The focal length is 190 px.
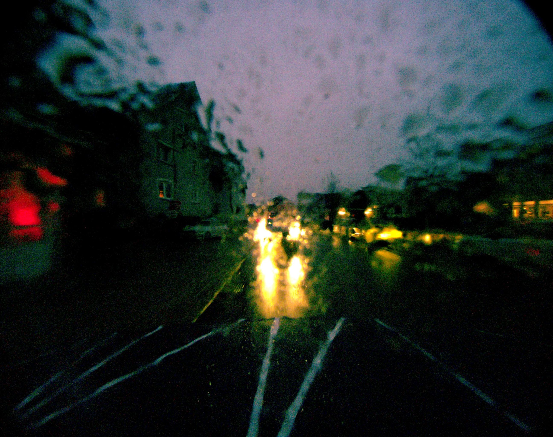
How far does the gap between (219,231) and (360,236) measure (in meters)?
9.97

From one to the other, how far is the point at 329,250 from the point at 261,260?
3.82 metres

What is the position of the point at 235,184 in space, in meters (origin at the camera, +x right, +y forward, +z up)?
(-5.38, 24.53, 4.51)

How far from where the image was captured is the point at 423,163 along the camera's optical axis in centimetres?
792

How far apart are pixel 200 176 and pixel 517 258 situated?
1756cm

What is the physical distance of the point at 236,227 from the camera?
2500 cm

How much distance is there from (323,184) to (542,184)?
778 inches

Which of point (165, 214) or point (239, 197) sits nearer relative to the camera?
point (165, 214)

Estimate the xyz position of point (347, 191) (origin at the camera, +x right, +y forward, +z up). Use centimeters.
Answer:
(2307, 6462, 966)

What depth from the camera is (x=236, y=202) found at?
2509 cm

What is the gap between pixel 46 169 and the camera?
4.95 meters

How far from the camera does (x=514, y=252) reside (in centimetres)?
478

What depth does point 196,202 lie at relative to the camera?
1595cm

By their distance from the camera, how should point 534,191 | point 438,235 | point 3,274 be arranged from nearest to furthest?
point 3,274 → point 438,235 → point 534,191

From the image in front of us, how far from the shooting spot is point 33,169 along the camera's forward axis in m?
4.72

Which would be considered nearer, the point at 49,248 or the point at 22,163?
the point at 22,163

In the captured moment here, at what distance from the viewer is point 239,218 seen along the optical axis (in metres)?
26.3

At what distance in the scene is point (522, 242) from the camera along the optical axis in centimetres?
470

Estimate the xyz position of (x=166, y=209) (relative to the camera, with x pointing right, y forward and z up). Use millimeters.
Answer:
(-6975, 12179, 713)

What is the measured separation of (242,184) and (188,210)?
15286mm

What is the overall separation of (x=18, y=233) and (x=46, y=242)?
0.55 meters

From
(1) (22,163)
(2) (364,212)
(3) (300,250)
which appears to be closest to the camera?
(1) (22,163)

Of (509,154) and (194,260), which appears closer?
(194,260)
